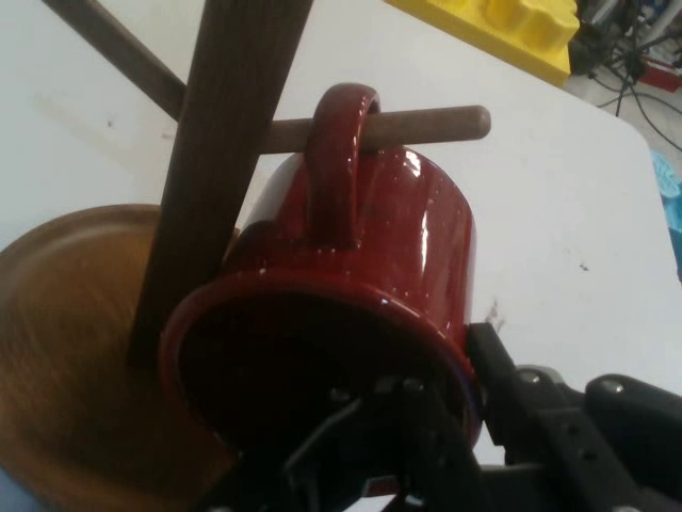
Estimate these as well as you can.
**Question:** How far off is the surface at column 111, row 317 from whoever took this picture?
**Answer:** 27.3 cm

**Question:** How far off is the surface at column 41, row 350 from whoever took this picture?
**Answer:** 25.3 cm

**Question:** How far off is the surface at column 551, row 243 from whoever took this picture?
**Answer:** 45.2 cm

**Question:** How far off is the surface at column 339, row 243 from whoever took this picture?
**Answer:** 15.7 cm

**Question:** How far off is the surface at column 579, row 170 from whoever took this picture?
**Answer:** 53.1 cm

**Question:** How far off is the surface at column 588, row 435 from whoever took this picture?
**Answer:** 10.9 cm

